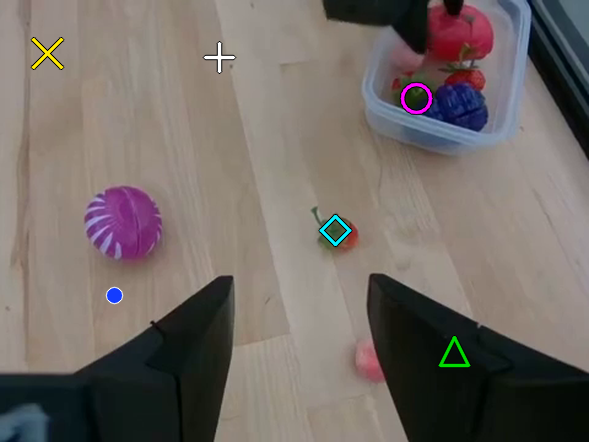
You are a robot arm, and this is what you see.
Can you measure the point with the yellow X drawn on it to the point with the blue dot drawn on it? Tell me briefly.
Around 254 mm.
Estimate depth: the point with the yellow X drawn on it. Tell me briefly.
The point with the yellow X drawn on it sits about 364 mm away.
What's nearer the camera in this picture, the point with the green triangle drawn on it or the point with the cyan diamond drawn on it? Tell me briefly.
It's the point with the green triangle drawn on it.
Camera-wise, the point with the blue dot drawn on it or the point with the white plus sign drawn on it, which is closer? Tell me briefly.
That's the point with the blue dot drawn on it.
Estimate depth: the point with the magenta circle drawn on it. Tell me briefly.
That's 352 mm.
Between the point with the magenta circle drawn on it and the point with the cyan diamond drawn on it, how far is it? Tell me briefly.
Approximately 140 mm.
